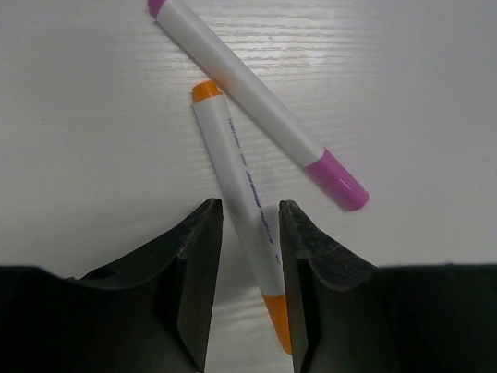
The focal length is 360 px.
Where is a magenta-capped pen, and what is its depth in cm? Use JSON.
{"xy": [177, 18], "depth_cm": 14.0}
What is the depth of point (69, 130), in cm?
13.8
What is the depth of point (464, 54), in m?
0.174
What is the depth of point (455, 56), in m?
0.173
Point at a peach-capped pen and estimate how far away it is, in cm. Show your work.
Location: (259, 242)
Opposite edges: (233, 223), (263, 211)
Span in pixels = sqrt((263 - 233)^2 + (223 - 211)^2) = 32 px
Real span ≈ 1.4 cm
Distance = focal length * real span / span in pixels = 360 * 1.4 / 32 = 15.7 cm
